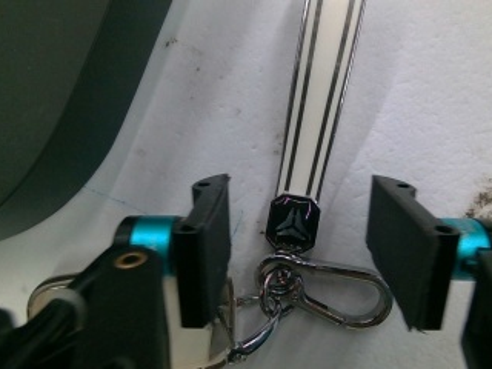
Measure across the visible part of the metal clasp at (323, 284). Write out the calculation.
Physical size ≈ 1.8 cm
Edge pixels: (319, 315), (327, 263)
Size in pixels = √((327 − 319)² + (315 − 263)²) = 53 px
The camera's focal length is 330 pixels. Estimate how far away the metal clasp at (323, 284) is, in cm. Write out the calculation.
Distance = focal length × physical size / size in pixels = 330 × 1.8 / 53 = 11.2 cm
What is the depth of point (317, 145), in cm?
10.6
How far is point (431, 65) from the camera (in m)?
0.11
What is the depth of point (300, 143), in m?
0.11
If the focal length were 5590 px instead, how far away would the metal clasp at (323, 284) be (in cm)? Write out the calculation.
Distance = focal length × physical size / size in pixels = 5590 × 1.8 / 53 = 189.8 cm
